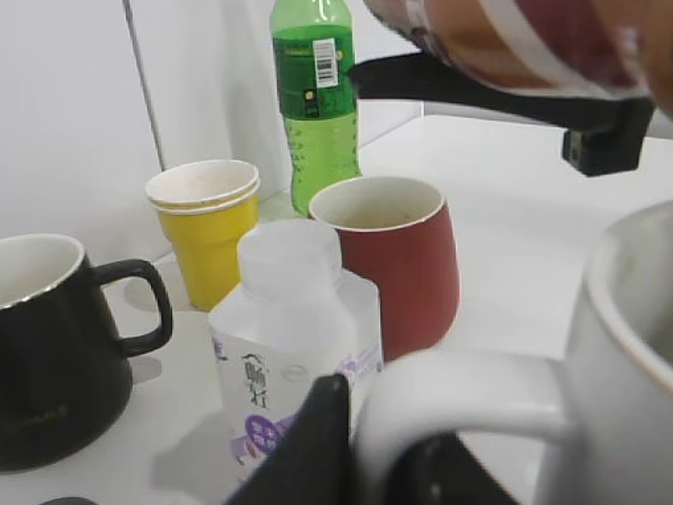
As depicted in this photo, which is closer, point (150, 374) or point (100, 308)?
point (100, 308)

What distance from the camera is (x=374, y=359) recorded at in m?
0.26

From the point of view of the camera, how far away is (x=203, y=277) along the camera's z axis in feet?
1.39

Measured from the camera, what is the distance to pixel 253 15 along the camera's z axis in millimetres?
546

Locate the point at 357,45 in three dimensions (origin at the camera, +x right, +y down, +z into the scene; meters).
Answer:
(0.022, -0.217, 0.682)

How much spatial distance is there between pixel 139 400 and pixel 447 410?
12.06 inches

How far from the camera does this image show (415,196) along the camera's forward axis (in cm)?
38.6

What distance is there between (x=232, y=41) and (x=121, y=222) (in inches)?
6.83

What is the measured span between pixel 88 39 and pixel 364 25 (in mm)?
333

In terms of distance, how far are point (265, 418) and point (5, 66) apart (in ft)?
0.92

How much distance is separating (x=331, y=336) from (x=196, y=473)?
0.12 meters

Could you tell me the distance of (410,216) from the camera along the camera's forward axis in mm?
389

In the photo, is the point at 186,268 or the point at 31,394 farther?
the point at 186,268

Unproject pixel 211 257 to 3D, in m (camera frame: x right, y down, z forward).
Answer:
(-0.079, 0.003, 0.416)

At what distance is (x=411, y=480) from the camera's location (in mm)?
83

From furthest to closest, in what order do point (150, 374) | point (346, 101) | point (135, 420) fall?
1. point (346, 101)
2. point (150, 374)
3. point (135, 420)

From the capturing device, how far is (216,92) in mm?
531

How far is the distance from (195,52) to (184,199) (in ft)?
0.45

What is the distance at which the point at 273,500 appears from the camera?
78 millimetres

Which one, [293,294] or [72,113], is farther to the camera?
[72,113]

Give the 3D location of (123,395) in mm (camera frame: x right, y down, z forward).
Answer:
(-113, 76, 351)

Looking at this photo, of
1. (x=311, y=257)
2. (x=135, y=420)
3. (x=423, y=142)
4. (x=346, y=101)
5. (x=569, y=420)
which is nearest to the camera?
(x=569, y=420)

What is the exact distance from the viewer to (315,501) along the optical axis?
0.255ft
